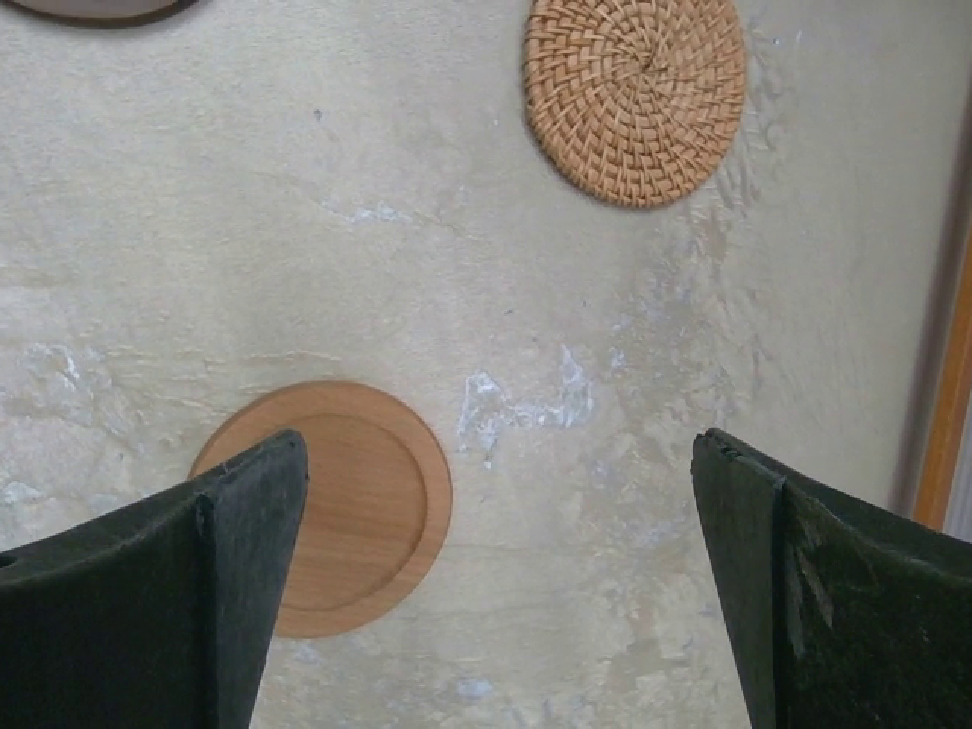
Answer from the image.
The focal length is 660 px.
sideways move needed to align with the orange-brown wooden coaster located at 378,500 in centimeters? Left: 4.4 cm.
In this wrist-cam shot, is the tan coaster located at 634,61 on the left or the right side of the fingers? Right.
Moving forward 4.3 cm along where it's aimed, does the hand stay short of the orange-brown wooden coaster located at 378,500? No.
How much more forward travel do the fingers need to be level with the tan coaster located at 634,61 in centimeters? 16.2 cm.
